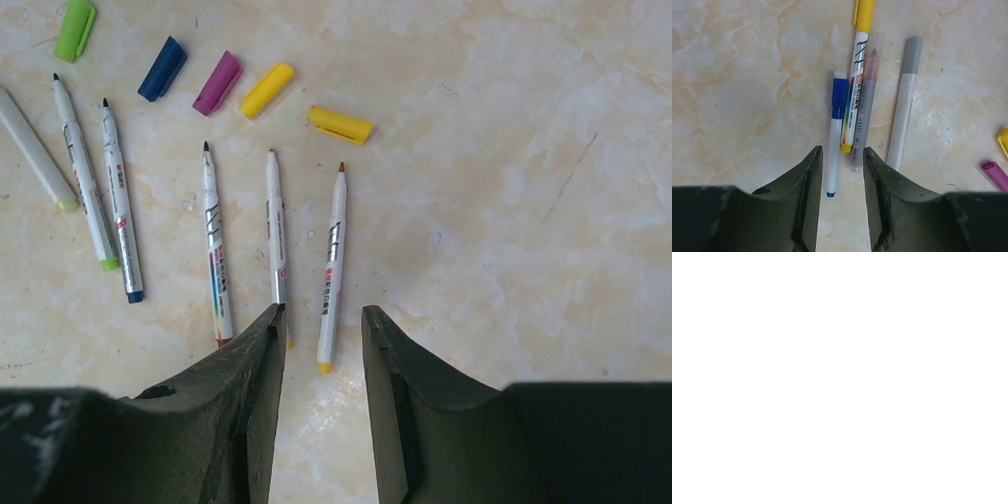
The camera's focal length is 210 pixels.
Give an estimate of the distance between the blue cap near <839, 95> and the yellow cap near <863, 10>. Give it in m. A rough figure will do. About 0.07 m apart.
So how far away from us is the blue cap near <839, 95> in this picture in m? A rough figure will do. The depth is 0.17 m.
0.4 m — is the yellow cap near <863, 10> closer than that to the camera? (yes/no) Yes
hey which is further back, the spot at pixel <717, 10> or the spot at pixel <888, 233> The spot at pixel <717, 10> is deeper.
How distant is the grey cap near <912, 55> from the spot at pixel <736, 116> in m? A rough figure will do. They're about 0.16 m apart.
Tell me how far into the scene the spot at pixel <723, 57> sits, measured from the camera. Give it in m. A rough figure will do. Somewhere near 0.17 m.
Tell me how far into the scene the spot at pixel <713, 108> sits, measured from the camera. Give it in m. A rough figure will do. Somewhere near 0.17 m.
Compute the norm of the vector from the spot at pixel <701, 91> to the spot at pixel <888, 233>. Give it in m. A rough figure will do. ~0.18 m
